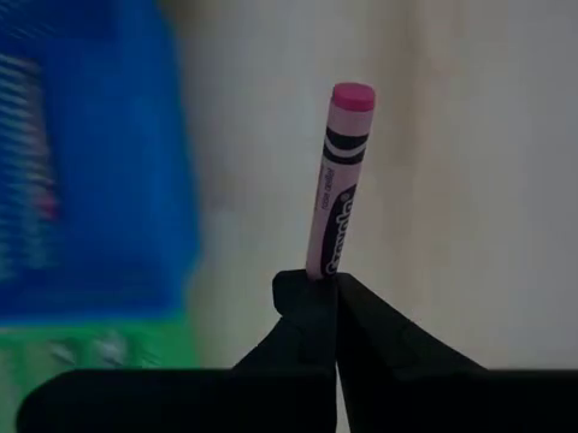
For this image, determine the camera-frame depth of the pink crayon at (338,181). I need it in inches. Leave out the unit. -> 3.4
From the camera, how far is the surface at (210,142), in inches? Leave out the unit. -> 8.3
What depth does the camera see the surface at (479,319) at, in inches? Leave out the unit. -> 7.8
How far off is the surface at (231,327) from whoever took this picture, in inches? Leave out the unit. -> 8.8
